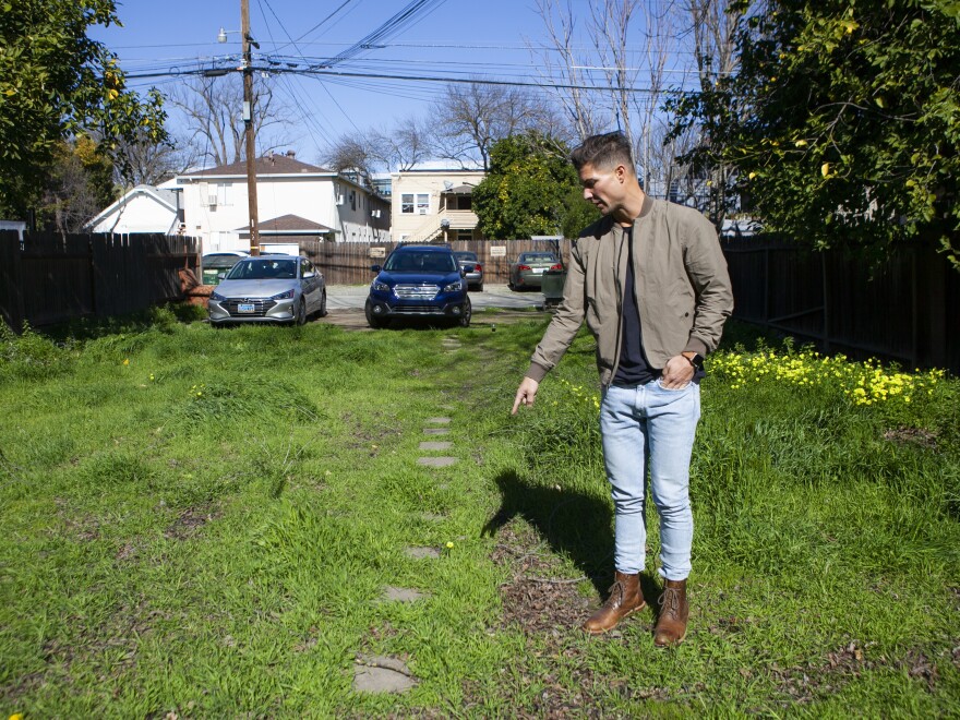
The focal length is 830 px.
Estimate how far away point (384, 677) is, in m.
3.19
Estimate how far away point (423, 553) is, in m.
4.33
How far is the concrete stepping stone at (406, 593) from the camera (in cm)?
385.0
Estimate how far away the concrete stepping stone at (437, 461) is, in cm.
604.7
